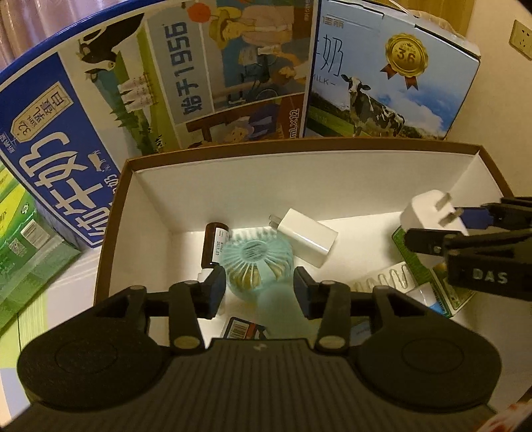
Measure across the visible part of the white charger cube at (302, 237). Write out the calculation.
Actual size ≈ 5.1 cm
Opposite edges: (278, 224), (329, 251)
Size in the image = sqrt((329 - 278)^2 + (251 - 224)^2) = 58 px
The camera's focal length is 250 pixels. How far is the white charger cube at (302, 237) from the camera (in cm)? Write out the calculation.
Depth = focal length * actual size / size in the image = 250 * 5.1 / 58 = 22.0 cm
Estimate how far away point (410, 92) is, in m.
0.203
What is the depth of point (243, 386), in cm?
4.5
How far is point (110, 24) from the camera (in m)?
0.096
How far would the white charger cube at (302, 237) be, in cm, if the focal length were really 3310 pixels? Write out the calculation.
Depth = focal length * actual size / size in the image = 3310 * 5.1 / 58 = 291.1 cm
